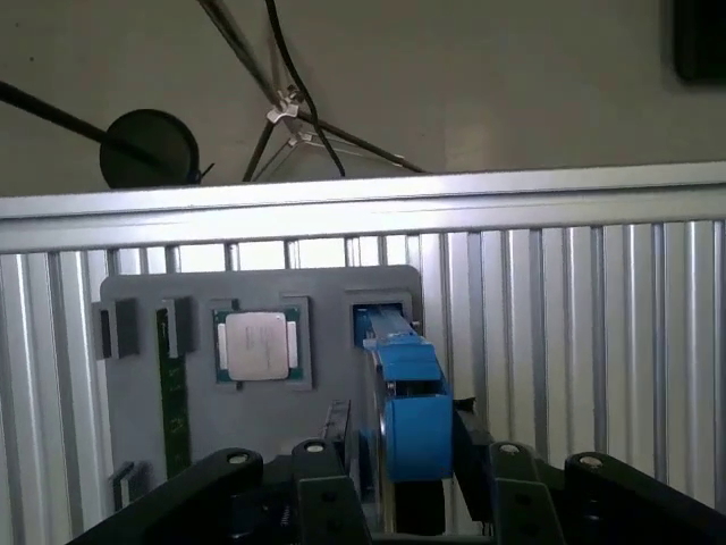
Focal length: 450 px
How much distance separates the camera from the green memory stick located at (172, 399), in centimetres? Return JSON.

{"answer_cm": 27.9}

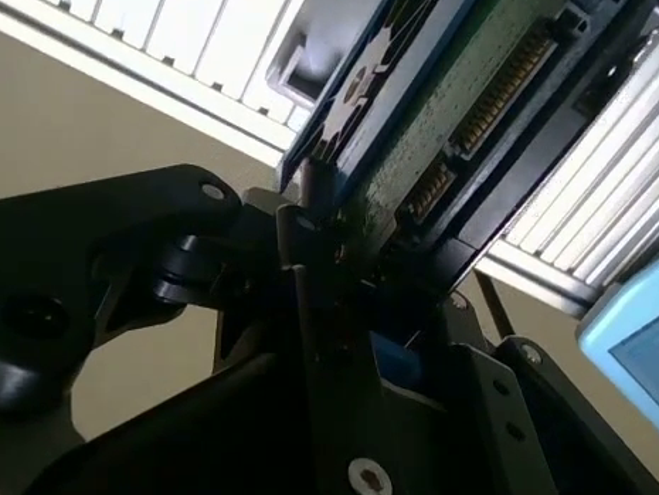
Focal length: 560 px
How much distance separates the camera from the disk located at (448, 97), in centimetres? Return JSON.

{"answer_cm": 11.8}

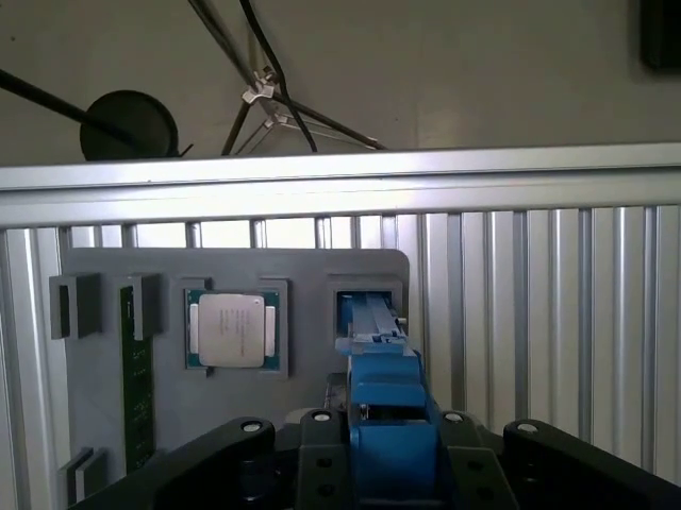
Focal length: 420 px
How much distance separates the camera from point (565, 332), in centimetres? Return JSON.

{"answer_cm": 26.4}

